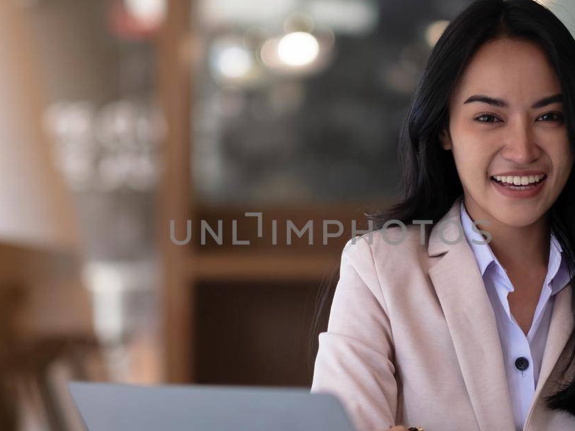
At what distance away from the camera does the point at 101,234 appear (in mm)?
5199

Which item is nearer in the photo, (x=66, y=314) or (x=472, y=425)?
(x=472, y=425)

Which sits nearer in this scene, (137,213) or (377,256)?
(377,256)

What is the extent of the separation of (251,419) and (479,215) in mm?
737

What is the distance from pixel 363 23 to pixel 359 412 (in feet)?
17.6

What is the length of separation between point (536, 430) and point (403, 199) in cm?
37

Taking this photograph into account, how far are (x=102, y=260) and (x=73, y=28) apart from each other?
1013mm

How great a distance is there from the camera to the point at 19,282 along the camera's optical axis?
343 centimetres

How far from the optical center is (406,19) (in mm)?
6623

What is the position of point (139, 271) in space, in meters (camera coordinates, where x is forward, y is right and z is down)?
(5.19, -0.65, 0.25)

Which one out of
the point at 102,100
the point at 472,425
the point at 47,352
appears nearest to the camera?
the point at 472,425

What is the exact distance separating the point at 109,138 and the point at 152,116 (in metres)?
0.26

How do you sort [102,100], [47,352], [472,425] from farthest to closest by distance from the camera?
[102,100] > [47,352] > [472,425]

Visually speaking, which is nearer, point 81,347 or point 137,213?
point 81,347

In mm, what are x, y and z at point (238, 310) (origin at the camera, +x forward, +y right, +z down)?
(3238, -136, 264)

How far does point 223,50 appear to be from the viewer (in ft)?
20.8

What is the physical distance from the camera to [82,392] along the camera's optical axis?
0.95 meters

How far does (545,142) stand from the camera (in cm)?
143

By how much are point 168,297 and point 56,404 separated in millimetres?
688

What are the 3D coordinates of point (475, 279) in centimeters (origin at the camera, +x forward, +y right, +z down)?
(145, 24, 8)

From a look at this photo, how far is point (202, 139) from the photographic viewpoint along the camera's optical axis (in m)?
6.22

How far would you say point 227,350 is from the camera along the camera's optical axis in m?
3.25

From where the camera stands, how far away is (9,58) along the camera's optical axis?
380 centimetres
